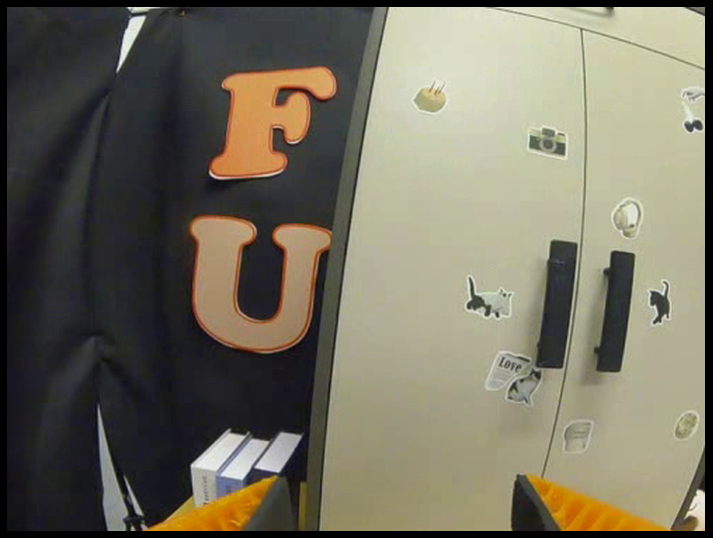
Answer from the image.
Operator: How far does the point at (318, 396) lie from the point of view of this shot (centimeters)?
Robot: 46
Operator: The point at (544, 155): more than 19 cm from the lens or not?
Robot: yes
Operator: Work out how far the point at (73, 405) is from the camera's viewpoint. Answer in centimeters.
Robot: 87
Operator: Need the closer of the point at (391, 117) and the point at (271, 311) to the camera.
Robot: point at (391, 117)
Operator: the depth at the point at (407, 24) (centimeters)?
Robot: 48
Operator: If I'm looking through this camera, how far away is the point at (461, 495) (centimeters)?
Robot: 46
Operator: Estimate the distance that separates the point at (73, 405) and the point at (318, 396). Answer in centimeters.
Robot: 78
